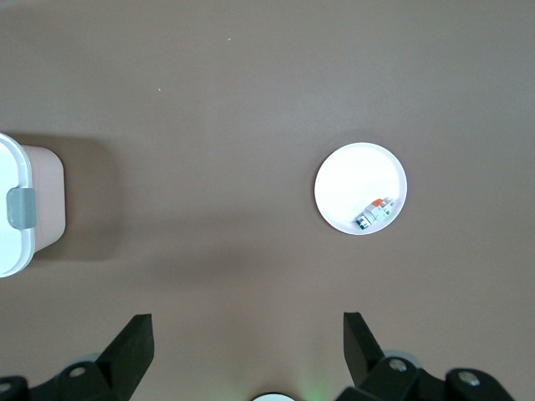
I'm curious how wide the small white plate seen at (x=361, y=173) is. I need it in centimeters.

Close to 18.5 centimeters.

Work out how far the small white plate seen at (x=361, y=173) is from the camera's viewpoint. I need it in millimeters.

Close to 651 millimeters.

